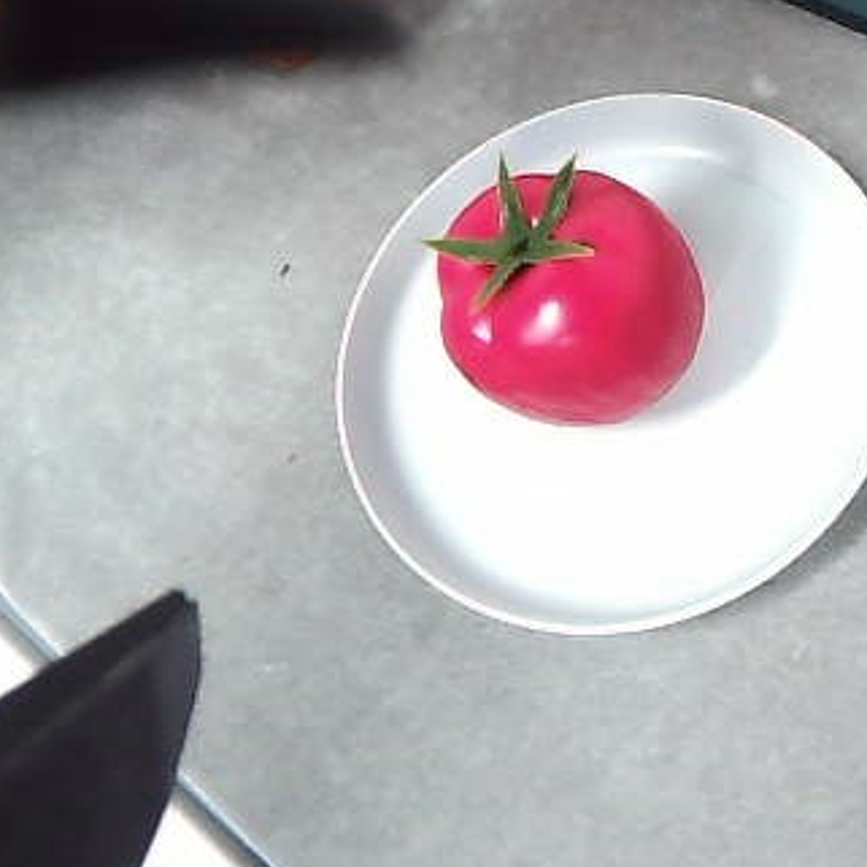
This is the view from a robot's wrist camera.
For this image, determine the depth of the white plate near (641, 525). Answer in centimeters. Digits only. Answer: 37.3
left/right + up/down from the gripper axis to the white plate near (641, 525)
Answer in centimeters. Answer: 2.7 to the right, 11.8 down
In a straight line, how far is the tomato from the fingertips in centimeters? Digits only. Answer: 22.4
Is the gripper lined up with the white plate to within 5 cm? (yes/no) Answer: No
